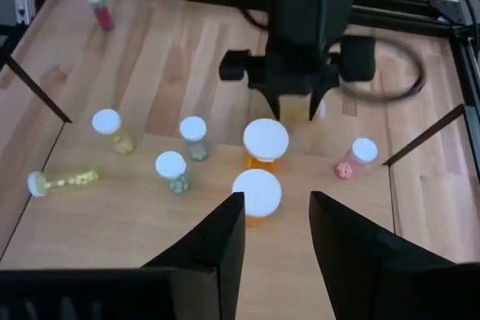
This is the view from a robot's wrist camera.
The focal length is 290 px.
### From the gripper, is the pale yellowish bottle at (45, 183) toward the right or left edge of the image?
left

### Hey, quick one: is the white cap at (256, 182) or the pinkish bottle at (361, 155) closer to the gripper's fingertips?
white cap

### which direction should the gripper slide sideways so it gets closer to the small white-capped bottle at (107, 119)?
left

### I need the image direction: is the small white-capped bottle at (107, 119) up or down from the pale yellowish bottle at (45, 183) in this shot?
up

